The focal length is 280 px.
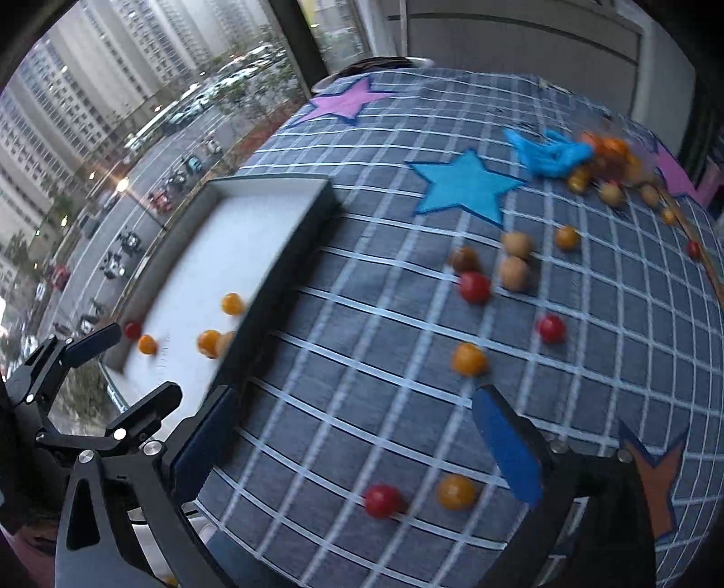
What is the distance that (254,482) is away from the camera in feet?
0.554

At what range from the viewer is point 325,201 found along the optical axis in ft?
0.820

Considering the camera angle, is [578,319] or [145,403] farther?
[578,319]

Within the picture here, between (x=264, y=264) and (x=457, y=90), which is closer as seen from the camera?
(x=264, y=264)

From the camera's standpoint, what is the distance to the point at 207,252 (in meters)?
0.293

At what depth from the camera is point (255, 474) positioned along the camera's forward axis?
0.172 metres

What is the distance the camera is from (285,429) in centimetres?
18.4

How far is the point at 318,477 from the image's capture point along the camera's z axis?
163mm

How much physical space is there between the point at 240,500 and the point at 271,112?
130.93 inches

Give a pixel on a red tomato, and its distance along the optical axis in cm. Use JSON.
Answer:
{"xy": [382, 500], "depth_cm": 13.2}

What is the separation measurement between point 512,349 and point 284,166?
1.150ft

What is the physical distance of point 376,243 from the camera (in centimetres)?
23.6

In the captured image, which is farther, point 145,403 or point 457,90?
point 457,90

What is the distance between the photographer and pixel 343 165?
11.96 inches

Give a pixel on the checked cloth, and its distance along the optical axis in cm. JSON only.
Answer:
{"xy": [362, 288], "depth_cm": 21.8}

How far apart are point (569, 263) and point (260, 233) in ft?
0.988

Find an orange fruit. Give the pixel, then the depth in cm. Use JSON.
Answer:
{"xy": [455, 492], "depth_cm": 12.5}

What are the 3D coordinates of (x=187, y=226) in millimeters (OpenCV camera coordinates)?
(-227, -111, 316)

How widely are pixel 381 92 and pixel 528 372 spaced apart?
51.0 centimetres

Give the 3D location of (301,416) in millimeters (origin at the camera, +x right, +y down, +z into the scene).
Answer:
(-39, 77, 186)
